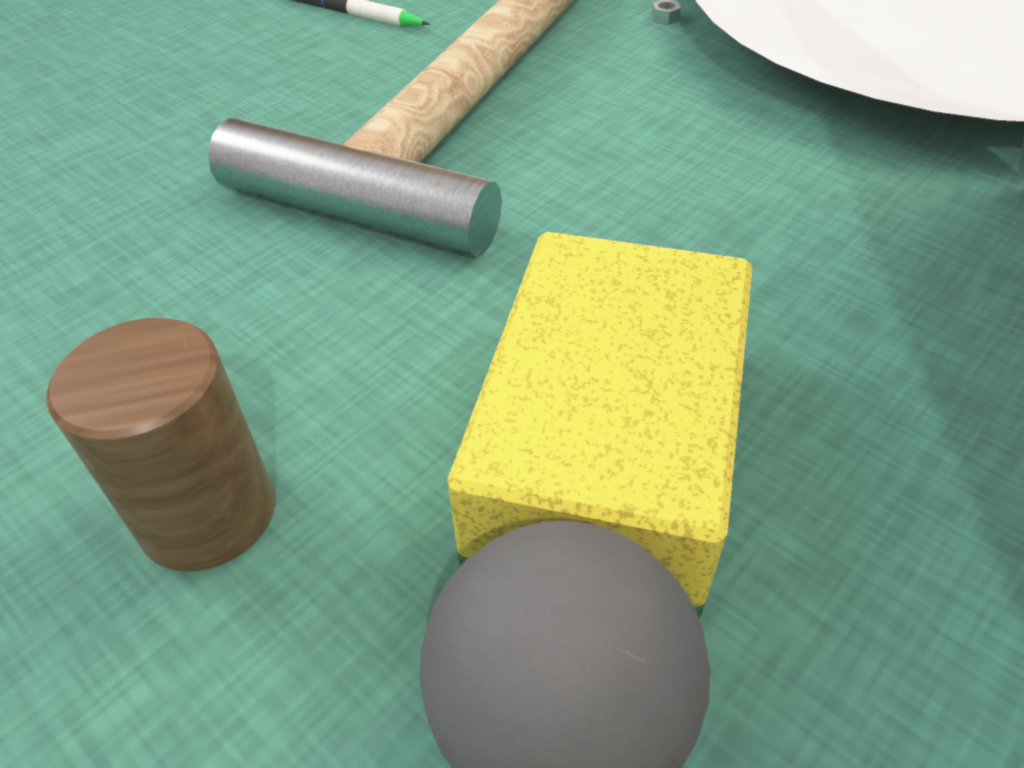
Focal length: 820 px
<question>Which object has the greater depth, the cylinder at x=165, y=441 or the hammer at x=398, y=131?</question>
<answer>the hammer</answer>
<question>Could you tell me how far apart the sponge at x=612, y=403 and the hammer at x=398, y=131 really are? Measure in metres.</question>
<answer>0.165 meters</answer>
<question>Compute the depth of the nut at x=666, y=12 in camera coordinates. Measure in metres.</question>
<answer>0.411 meters</answer>
<question>Farther one, the sponge at x=612, y=403 or pixel x=577, y=92?</question>
<answer>pixel x=577, y=92</answer>
<question>Which has more distance from the camera: pixel x=111, y=755 or pixel x=728, y=544?</question>
<answer>pixel x=728, y=544</answer>
<question>Tell me: pixel x=562, y=405 or pixel x=193, y=97, which is nearer the camera?</question>
<answer>pixel x=562, y=405</answer>
